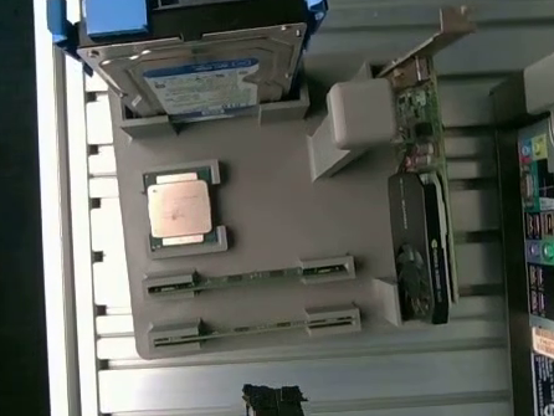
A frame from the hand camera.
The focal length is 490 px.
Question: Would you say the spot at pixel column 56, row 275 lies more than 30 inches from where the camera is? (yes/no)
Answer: no

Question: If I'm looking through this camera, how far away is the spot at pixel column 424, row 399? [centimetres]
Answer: 36.3 centimetres

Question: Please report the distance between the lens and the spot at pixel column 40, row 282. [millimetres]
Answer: 1165 millimetres

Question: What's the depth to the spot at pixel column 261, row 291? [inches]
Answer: 13.8 inches

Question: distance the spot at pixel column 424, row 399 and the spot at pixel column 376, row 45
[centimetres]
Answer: 26.7 centimetres

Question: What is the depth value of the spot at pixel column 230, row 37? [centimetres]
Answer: 21.6 centimetres

